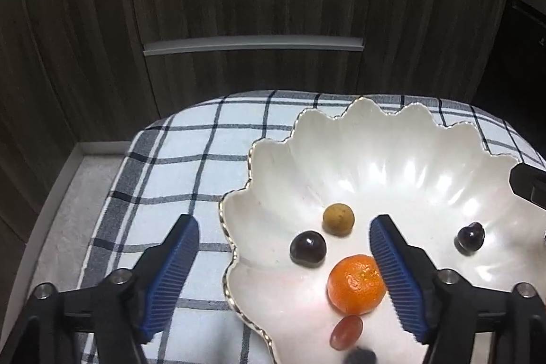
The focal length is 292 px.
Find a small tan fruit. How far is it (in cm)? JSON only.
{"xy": [338, 220], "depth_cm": 23.4}
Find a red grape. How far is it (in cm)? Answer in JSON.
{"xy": [346, 331], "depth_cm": 16.7}
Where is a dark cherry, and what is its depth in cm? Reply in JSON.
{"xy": [308, 250], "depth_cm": 20.9}
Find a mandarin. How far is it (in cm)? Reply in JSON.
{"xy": [356, 284], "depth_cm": 17.6}
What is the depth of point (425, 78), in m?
0.79
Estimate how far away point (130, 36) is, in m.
0.66
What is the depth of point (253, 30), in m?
0.68
